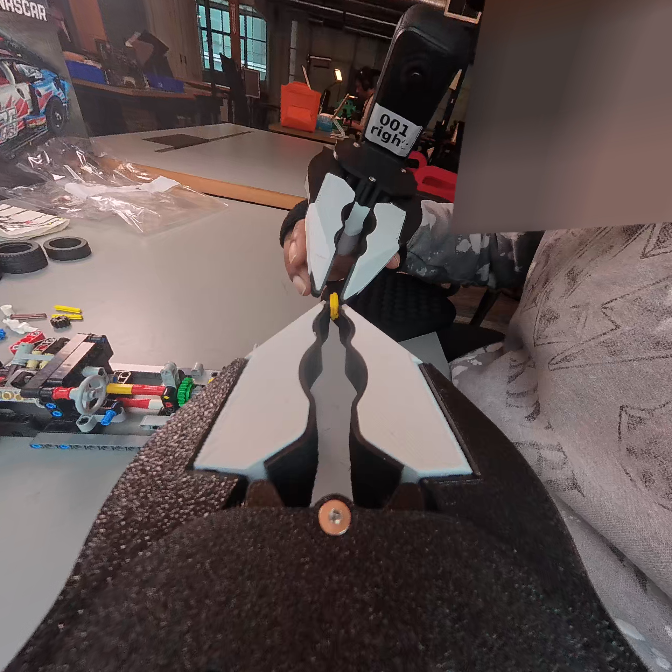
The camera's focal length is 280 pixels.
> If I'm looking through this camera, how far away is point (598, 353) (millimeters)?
170 mm
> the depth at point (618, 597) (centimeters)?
13.7 cm
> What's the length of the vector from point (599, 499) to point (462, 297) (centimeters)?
201.1 cm
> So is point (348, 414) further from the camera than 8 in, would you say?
yes
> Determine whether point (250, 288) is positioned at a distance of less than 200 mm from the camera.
no
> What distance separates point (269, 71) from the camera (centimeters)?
482.7 cm
